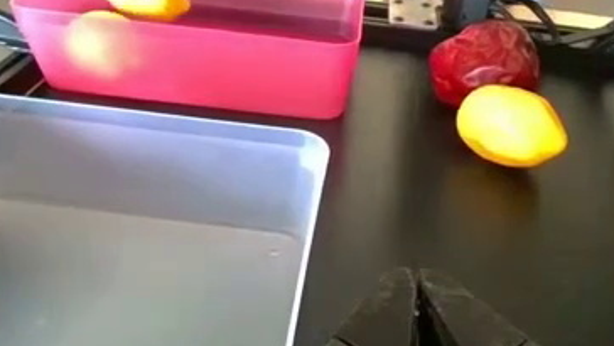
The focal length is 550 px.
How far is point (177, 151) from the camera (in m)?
0.298
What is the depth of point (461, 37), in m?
0.434
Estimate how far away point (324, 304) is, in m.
0.286
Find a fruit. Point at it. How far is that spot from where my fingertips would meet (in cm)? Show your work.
Where the fingertips would meet: pixel (420, 297), depth ≈ 11.0 cm
Fruit: pixel (510, 129), depth ≈ 37.6 cm
Forward = object depth - fingertip depth = 37.6 - 11.0 = 26.6 cm
Right of the fingertips ≈ 8.7 cm
Down from the fingertips ≈ -6.9 cm
Distance = √(forward² + right² + down²) = √(26.6² + 8.7² + (-6.9)²) = 28.8 cm
